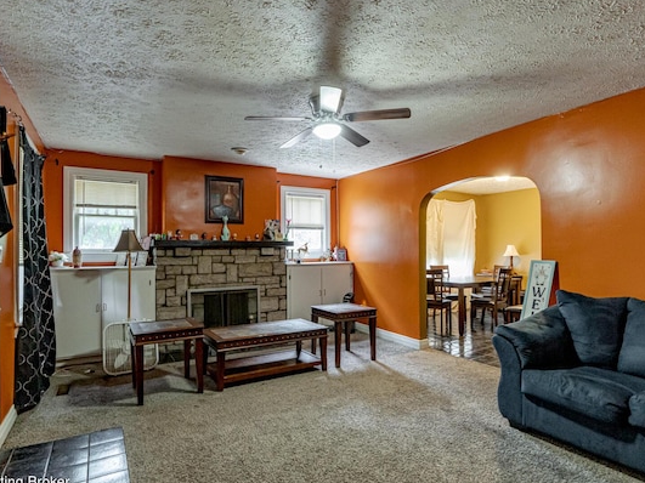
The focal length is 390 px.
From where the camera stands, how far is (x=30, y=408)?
10.5 ft

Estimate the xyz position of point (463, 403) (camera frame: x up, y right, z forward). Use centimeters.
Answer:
(-136, 118, 329)

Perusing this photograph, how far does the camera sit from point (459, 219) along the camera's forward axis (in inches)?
319

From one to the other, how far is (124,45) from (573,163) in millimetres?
3637

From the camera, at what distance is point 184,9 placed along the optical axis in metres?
2.07

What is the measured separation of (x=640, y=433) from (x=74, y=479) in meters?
3.18

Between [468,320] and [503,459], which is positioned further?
[468,320]

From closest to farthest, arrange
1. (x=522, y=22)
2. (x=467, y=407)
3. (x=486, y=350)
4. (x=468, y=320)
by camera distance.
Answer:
(x=522, y=22), (x=467, y=407), (x=486, y=350), (x=468, y=320)

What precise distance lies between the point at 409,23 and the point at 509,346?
2239 mm

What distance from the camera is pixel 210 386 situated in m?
3.74

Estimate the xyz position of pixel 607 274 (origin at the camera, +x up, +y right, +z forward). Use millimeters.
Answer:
(-279, 2371, 3290)

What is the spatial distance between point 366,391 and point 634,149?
9.72 feet

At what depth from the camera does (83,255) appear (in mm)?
4921

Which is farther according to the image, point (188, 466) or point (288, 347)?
point (288, 347)

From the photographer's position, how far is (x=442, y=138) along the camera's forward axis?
173 inches

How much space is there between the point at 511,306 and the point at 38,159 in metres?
6.20

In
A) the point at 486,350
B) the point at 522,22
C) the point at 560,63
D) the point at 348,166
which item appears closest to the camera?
the point at 522,22

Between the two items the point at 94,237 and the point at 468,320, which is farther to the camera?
the point at 468,320

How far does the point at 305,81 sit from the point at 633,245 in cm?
286

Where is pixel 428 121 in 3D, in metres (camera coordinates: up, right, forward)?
(1.15, 1.02, 3.82)

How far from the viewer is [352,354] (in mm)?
4788

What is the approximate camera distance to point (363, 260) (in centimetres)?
622

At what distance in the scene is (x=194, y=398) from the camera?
3.44 meters
